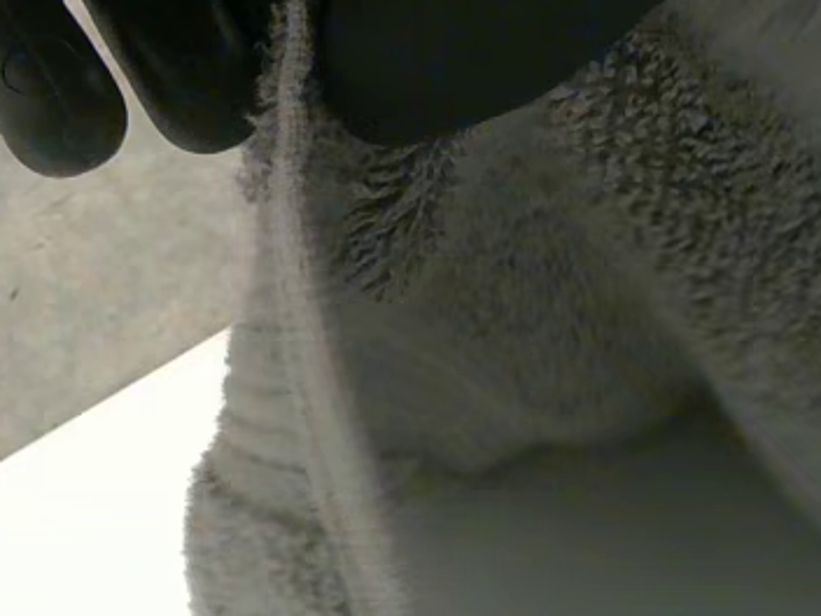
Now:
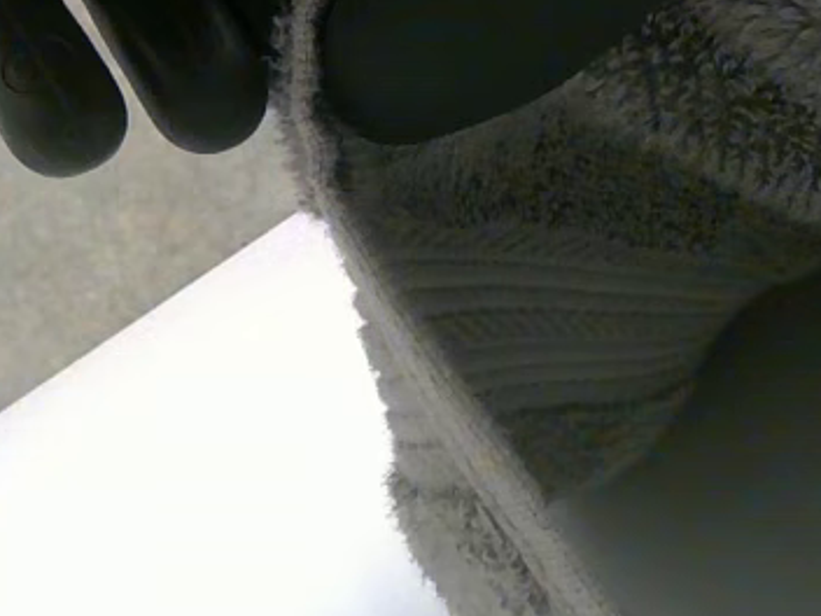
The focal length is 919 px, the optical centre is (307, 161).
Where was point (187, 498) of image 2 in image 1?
out of view
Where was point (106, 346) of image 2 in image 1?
out of view
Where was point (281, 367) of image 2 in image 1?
[55, 586]
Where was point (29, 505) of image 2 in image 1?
out of view
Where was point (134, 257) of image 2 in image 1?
out of view
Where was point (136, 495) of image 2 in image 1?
out of view
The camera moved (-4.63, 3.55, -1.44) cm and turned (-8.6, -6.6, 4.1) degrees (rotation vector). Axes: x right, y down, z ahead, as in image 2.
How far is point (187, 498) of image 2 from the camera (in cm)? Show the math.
Same point in image 1: out of view, so can't triangulate
Estimated depth ≈ 46.4 cm
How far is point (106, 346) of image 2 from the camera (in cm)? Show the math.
Same point in image 1: out of view, so can't triangulate
Estimated depth ≈ 68.4 cm
